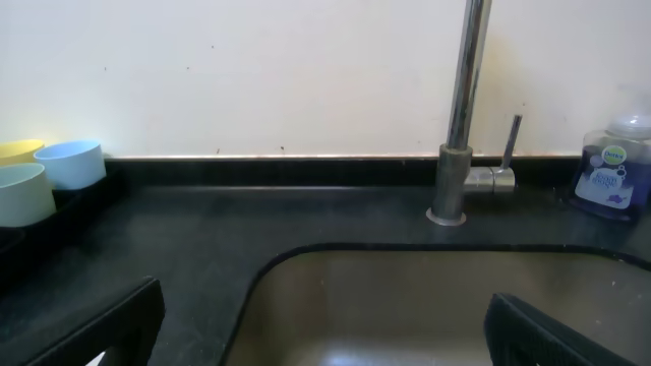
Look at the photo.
Suppose the faucet @ 463,112 gets packed so it sits right over the pale green cup @ 20,193. In the photo, does the faucet @ 463,112 move left or right?
a) left b) right
a

Which vertical rule-of-thirds line is the faucet @ 463,112 nearer to: right or left?
a) left b) right
b

Were the pale green cup @ 20,193 dragged directly away from the gripper, would it drift left or right in this view?
a) right b) left
b

